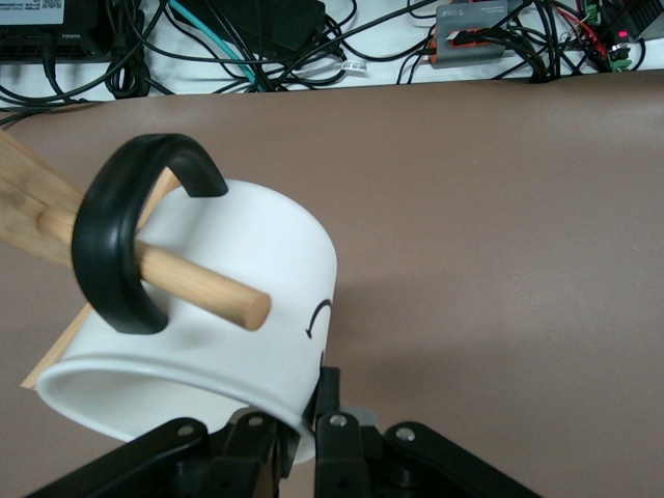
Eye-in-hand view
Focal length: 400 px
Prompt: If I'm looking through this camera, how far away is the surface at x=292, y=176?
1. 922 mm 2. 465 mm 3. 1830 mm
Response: 2. 465 mm

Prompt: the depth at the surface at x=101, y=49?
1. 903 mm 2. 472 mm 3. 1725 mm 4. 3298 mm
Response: 2. 472 mm

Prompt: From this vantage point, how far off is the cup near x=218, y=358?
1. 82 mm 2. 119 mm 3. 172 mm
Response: 2. 119 mm

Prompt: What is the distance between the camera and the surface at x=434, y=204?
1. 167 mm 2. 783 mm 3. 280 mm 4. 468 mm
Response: 4. 468 mm

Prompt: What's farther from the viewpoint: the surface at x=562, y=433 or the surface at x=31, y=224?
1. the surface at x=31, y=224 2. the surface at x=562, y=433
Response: 2. the surface at x=562, y=433

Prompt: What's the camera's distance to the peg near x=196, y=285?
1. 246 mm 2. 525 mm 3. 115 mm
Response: 3. 115 mm

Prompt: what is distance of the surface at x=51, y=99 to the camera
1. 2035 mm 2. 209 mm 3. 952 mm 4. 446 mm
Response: 4. 446 mm

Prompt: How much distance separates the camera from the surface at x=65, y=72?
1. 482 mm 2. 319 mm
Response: 1. 482 mm

